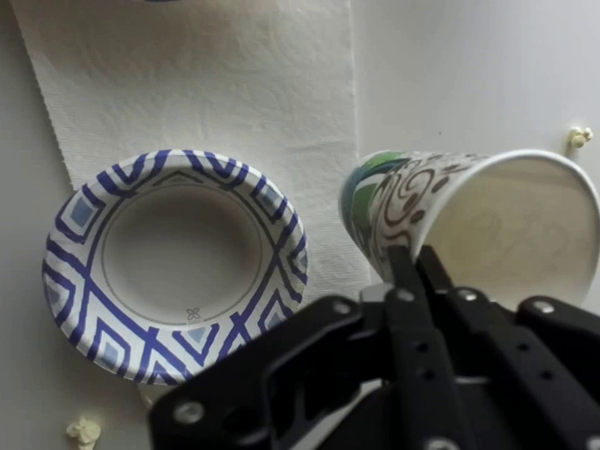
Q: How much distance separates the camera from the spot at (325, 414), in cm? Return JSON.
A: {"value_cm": 11.7}
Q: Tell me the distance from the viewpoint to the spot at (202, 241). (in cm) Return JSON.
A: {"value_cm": 30.6}
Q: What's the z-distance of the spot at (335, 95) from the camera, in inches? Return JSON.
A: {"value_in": 11.7}
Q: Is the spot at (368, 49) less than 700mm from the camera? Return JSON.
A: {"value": true}
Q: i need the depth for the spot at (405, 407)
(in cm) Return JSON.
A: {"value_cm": 7.7}
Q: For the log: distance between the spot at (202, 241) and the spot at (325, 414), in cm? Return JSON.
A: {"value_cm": 20.5}
